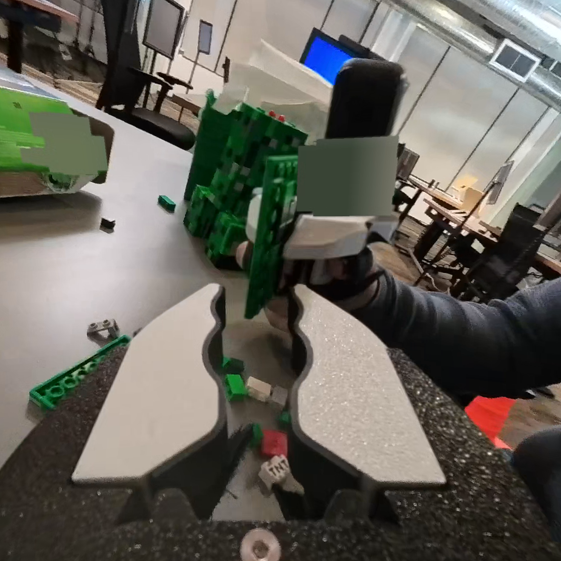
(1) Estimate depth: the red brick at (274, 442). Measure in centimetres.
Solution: Its depth is about 19.4 cm.
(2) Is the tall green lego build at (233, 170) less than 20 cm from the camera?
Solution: nope
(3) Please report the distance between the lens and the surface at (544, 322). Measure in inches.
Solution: 13.8 in from the camera.
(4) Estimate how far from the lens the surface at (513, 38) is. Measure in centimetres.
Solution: Around 530.9 cm.
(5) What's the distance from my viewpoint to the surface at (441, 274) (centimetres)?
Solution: The depth is 425.1 cm.
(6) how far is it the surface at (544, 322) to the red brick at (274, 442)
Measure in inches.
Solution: I'd say 12.1 in.
